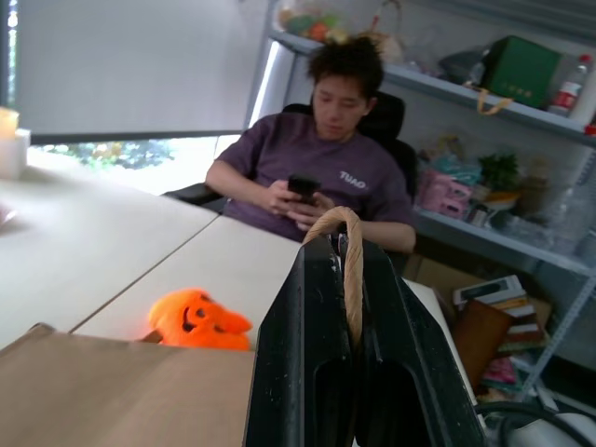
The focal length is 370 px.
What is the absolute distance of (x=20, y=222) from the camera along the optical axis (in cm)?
44.2

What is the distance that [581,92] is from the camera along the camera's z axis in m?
1.253

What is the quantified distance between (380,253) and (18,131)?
670 mm

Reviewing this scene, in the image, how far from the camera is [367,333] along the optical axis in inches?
2.39

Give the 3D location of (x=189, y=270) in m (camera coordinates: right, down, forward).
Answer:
(-0.137, 0.060, 0.467)

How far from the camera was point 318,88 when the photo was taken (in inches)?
37.32

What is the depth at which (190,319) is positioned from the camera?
0.307m

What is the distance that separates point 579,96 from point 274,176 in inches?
43.70

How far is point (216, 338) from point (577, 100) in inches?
59.38

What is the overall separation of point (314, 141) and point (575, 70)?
990 millimetres

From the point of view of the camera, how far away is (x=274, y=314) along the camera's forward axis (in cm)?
6.9

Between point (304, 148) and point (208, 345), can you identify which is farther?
point (304, 148)

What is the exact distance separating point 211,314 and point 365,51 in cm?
80.5

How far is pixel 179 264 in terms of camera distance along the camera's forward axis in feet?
1.547

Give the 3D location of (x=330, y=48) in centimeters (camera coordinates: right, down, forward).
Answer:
(8.1, -43.7, 91.2)

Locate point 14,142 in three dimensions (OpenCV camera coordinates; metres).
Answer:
(-0.414, -0.120, 0.530)

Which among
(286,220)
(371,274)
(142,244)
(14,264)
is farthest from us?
(286,220)

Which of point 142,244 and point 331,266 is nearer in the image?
point 331,266

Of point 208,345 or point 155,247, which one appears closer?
point 208,345

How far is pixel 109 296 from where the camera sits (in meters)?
0.372

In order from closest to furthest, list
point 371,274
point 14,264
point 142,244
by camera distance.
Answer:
point 371,274, point 14,264, point 142,244

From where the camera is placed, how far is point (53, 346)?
265 mm

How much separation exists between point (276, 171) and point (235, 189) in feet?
0.417
